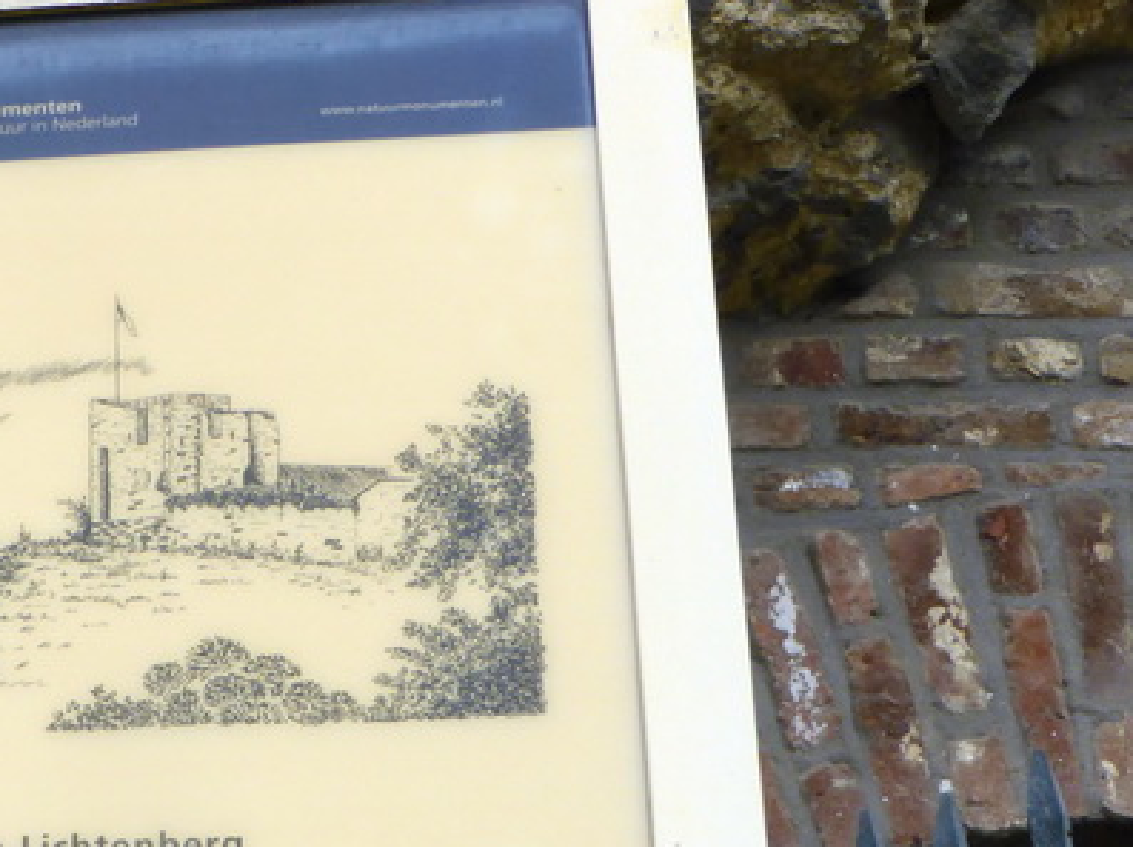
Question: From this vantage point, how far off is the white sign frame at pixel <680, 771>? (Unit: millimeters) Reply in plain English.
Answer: The camera is separated from the white sign frame at pixel <680, 771> by 960 millimeters.

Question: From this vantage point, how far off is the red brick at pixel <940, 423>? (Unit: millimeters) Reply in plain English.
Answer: The camera is separated from the red brick at pixel <940, 423> by 2327 millimeters.

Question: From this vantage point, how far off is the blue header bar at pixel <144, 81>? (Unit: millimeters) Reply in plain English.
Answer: The camera is separated from the blue header bar at pixel <144, 81> by 1056 millimeters.

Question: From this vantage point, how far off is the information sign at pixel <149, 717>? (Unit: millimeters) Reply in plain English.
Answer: The camera is separated from the information sign at pixel <149, 717> by 977 millimeters.

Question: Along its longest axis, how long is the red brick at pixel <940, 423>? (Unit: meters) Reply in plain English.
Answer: The object referred to as the red brick at pixel <940, 423> is roughly 0.17 meters long.

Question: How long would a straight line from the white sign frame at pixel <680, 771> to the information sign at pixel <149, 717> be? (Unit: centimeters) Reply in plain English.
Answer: Measured point to point, the white sign frame at pixel <680, 771> and the information sign at pixel <149, 717> are 18 centimeters apart.

